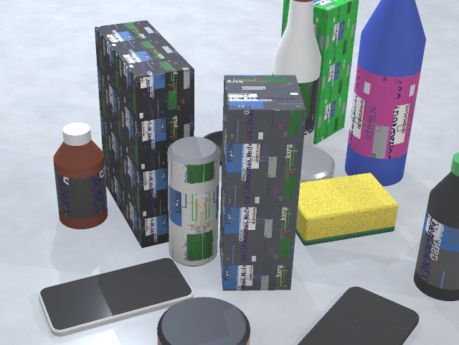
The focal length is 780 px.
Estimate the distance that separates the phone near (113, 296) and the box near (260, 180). ~19.1 cm
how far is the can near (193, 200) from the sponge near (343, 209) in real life ~18.5 cm
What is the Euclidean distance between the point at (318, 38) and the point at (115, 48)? ~30.1 cm
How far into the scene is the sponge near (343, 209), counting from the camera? ~87.6 cm
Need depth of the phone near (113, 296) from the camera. ~78.3 cm
